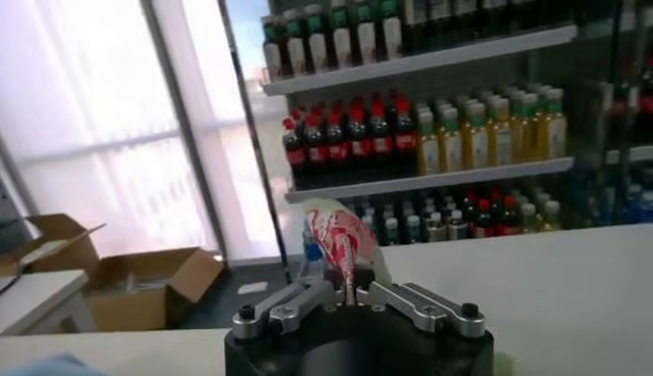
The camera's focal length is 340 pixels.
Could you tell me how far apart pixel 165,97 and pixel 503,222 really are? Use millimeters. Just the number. 1733
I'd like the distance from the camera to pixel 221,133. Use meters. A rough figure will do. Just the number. 1.83
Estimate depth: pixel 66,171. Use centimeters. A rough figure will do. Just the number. 208
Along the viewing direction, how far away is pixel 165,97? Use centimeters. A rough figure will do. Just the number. 182
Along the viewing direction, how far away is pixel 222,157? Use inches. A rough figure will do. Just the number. 74
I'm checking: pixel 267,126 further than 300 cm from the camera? No.
